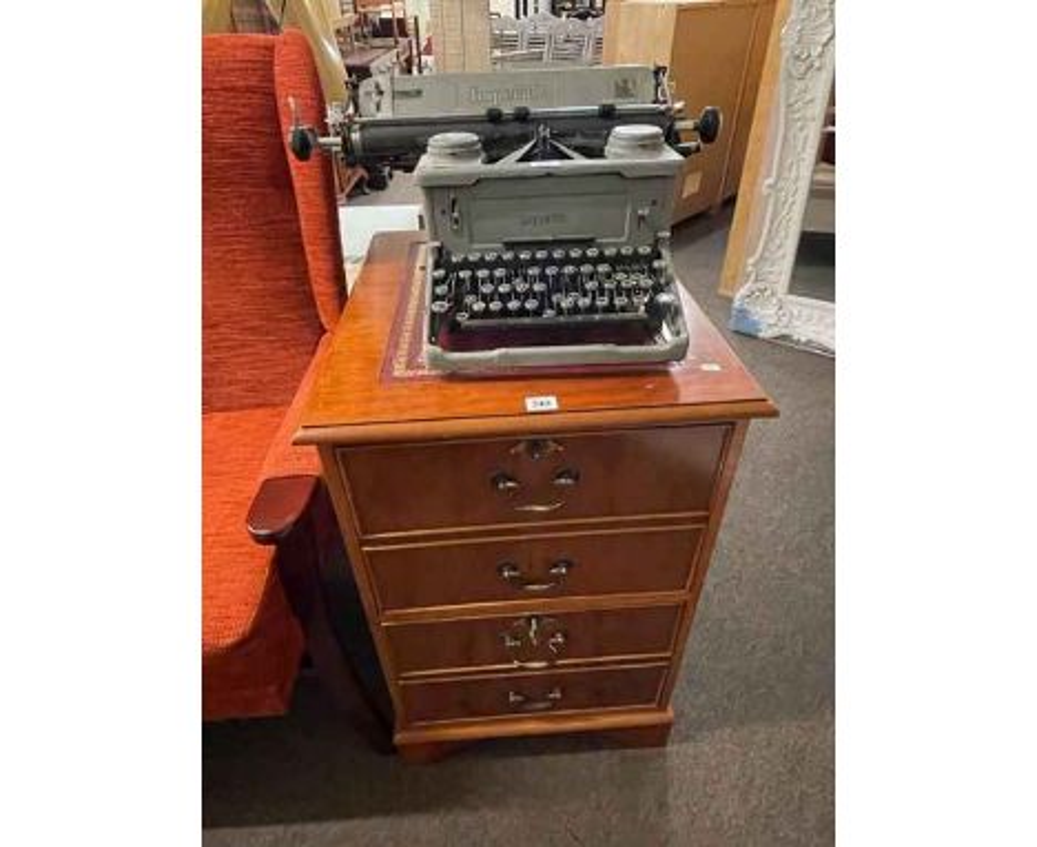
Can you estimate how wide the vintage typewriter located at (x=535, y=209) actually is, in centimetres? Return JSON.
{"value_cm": 42.1}
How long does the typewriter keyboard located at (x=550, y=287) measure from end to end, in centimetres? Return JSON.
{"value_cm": 27.8}
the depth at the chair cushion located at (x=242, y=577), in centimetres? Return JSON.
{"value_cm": 94.2}
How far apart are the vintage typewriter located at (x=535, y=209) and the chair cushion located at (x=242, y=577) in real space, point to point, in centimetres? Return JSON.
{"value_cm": 59.7}
